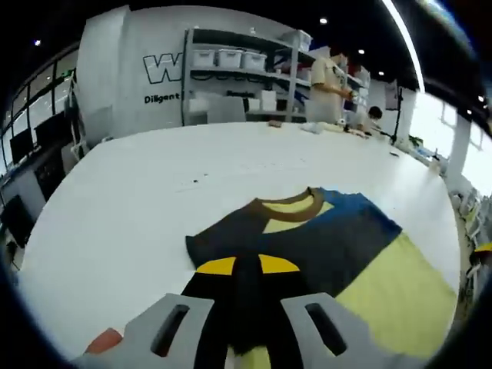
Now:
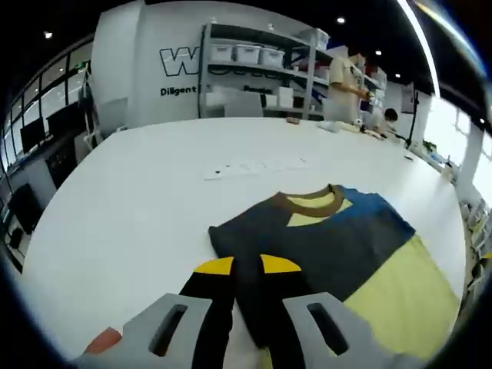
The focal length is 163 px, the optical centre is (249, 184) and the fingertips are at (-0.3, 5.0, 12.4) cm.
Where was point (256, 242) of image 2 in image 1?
[233, 250]
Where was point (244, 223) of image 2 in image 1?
[220, 232]
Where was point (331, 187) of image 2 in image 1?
[310, 190]
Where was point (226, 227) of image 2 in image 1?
[202, 236]
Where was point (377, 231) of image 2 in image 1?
[361, 231]
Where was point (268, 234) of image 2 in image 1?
[244, 241]
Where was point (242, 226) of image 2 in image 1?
[218, 235]
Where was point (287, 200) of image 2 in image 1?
[264, 206]
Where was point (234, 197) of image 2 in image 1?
[212, 205]
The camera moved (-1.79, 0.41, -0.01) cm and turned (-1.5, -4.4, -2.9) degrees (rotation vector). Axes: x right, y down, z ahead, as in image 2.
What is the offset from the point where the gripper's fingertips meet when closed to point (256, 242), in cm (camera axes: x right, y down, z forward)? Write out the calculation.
Same point in image 1: (233, 250)
Lens distortion: too large to triangulate
Depth by eye ≈ 18.6 cm
Right of the camera ≈ 0.8 cm
Down from the camera ≈ 6.9 cm
From the fingertips = (right, down, depth) - fingertips = (0.8, 6.9, 18.6) - (-0.3, 5.0, 12.4) = (1.1, 1.9, 6.2) cm
Between the fingers? no
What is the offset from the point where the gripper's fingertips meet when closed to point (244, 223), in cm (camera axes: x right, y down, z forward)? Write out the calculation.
Same point in image 1: (220, 232)
Lens distortion: too large to triangulate
Depth by eye ≈ 21.1 cm
Right of the camera = (x - centre x) · depth / focal length = (244 - 249) · 21.1 / 163 = -0.6 cm
Down from the camera = (y - centre y) · depth / focal length = (223 - 184) · 21.1 / 163 = 5.0 cm
From the fingertips = (right, down, depth) - fingertips = (-0.6, 5.0, 21.1) - (-0.3, 5.0, 12.4) = (-0.3, 0.0, 8.7) cm
Between the fingers? no
